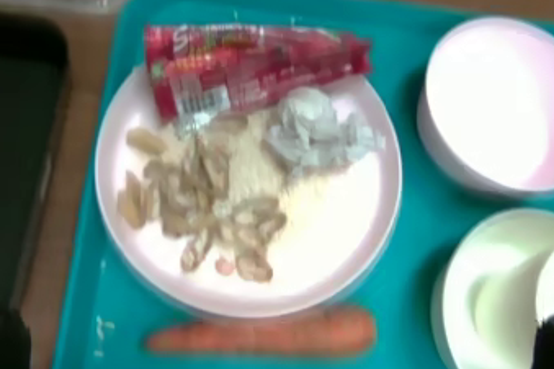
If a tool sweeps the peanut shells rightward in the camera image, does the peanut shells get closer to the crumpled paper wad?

Yes

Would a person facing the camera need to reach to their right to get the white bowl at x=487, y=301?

No

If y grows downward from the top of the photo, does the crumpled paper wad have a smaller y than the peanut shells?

Yes

